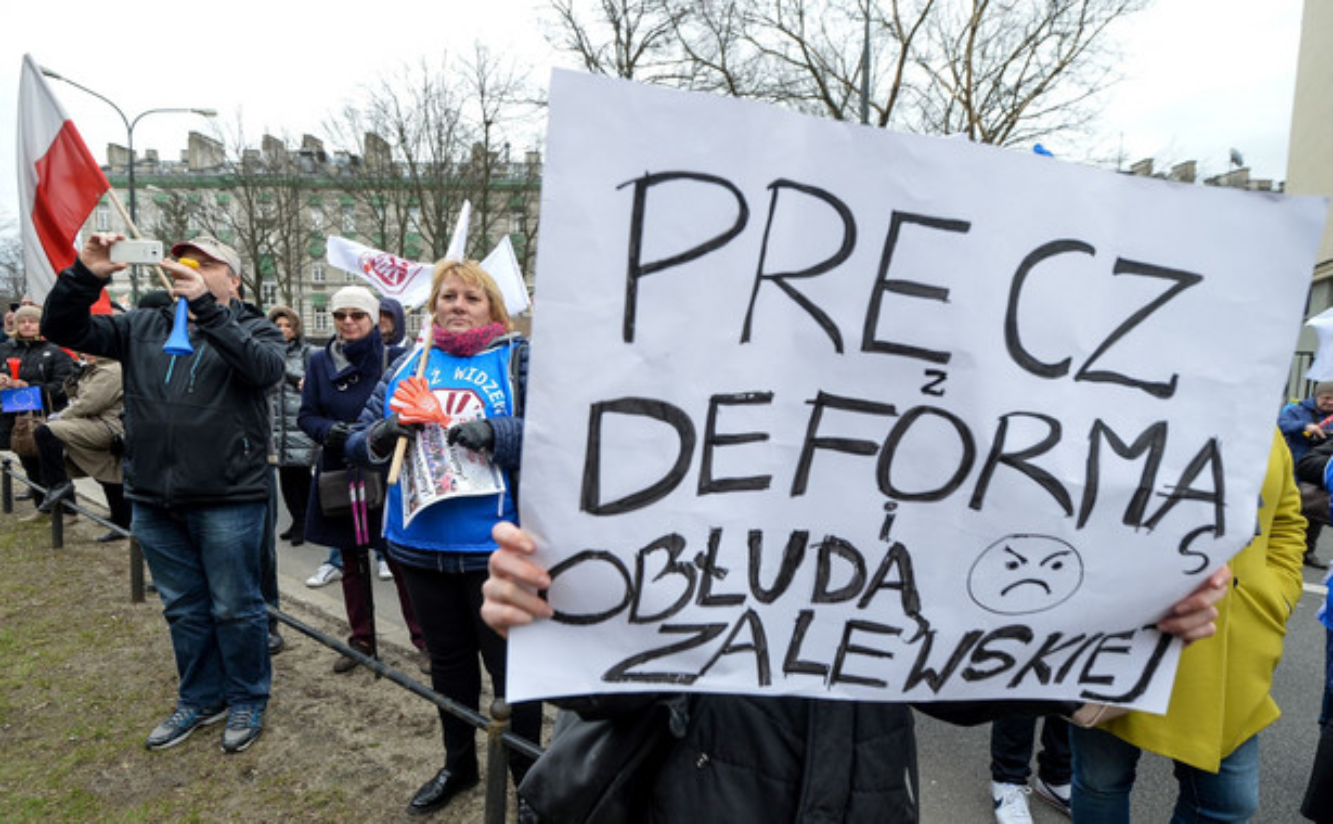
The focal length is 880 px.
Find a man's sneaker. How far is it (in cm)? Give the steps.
Position in the image: (183, 725)
Edges: (144, 744), (226, 707)
Size in the image = √((226 − 144)² + (744 − 707)²) = 90 px
True size ≈ 31.4 cm
Depth = focal length × true size / size in the image = 880 × 31.4 / 90 = 307.0 cm
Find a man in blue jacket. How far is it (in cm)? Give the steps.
Position in the image: (193, 469)
Edges: (120, 235), (237, 751)
Size in the image = √((237 − 120)² + (751 − 235)²) = 529 px
True size ≈ 176.2 cm
Depth = focal length × true size / size in the image = 880 × 176.2 / 529 = 293.1 cm
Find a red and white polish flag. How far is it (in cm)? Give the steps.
Position in the image: (50, 183)
Edges: (31, 55), (44, 298)
Size in the image = √((44 − 31)² + (298 − 55)²) = 243 px
True size ≈ 82.8 cm
Depth = focal length × true size / size in the image = 880 × 82.8 / 243 = 299.9 cm
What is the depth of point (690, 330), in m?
1.40
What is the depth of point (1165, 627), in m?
1.57
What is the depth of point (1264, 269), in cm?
147.5
